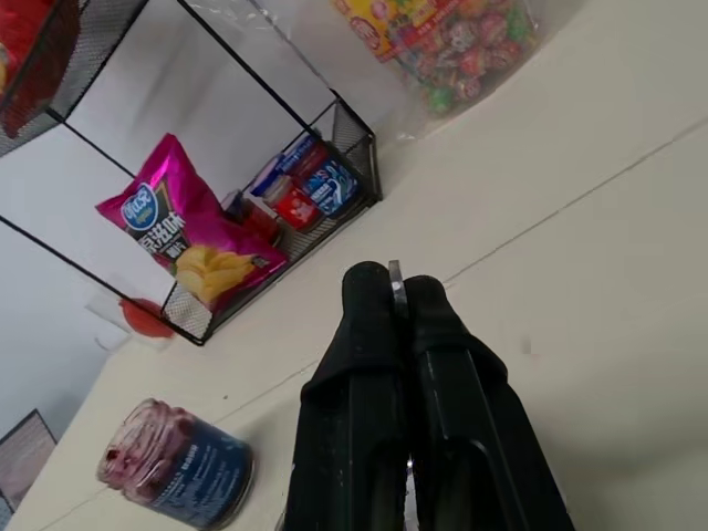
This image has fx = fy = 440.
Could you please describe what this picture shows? A black gripper reaches over a pale tabletop with an open jar, a bag of colorful wrapped candies, and a black wire rack holding snacks and small containers.
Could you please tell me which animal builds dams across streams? The beaver
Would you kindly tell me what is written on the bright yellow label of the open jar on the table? The jar's label is blue, not yellow.
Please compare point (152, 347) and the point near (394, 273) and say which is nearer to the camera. The point near (394, 273).
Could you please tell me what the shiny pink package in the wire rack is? A bag of potato chips
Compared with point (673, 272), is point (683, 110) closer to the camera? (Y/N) N.
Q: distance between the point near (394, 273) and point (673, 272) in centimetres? 13.9 cm.
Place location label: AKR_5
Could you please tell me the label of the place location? The place location label is AKR_5.
